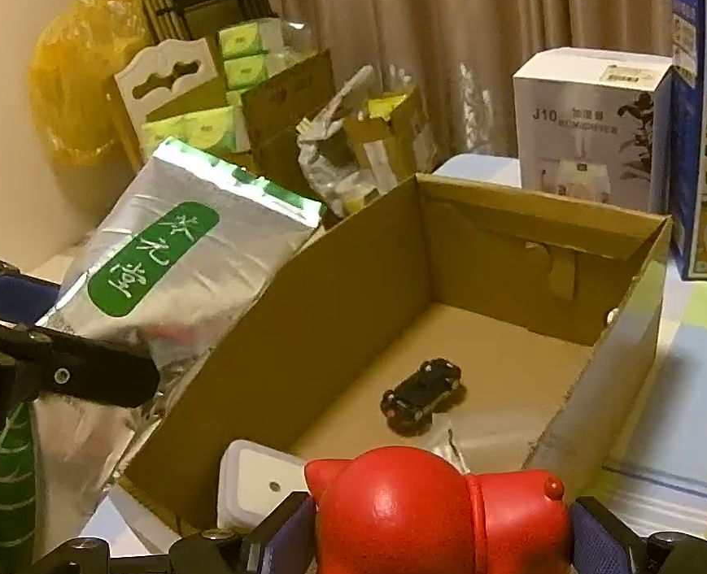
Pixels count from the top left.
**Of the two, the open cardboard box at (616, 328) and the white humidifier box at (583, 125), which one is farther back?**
The white humidifier box.

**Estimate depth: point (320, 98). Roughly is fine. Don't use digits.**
One thousand four hundred thirty-one millimetres.

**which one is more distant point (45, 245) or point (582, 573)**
Point (45, 245).

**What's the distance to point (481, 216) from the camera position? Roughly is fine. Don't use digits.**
Four hundred sixty-eight millimetres.

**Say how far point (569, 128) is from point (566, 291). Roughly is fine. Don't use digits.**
One hundred sixty-seven millimetres.

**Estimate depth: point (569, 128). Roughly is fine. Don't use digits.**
Five hundred sixteen millimetres.

